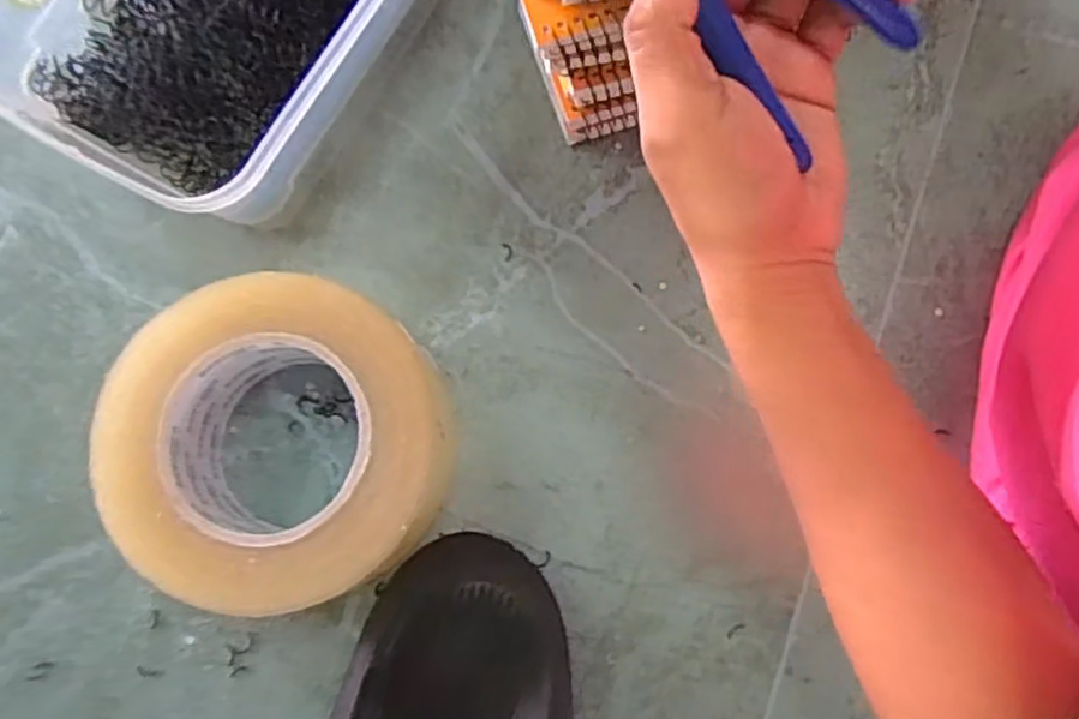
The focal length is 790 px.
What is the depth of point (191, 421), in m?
0.301
